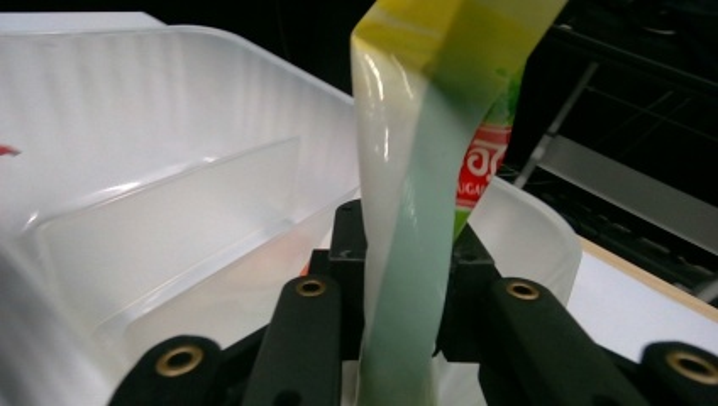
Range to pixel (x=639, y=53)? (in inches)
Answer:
About 32.7 inches from the camera.
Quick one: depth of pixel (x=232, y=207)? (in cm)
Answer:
Somewhere near 19.5 centimetres.
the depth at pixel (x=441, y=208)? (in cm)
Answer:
I'd estimate 7.0 centimetres.
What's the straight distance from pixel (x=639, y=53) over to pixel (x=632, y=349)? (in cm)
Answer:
I get 87.2 centimetres.
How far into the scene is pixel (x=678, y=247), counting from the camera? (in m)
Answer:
Estimated at 1.629 metres.
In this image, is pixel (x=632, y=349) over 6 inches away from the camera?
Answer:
yes
